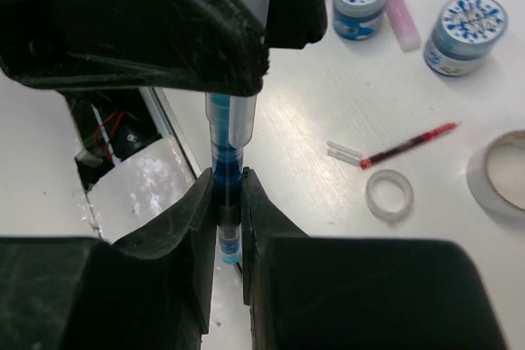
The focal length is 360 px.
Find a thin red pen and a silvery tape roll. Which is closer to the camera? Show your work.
Thin red pen: pixel (447, 127), depth ≈ 39.8 cm
Silvery tape roll: pixel (492, 200), depth ≈ 34.4 cm
Comparison: 34.4 < 39.8
Closer: silvery tape roll
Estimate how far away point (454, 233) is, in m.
0.369
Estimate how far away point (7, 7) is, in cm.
9.7
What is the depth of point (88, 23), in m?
0.097
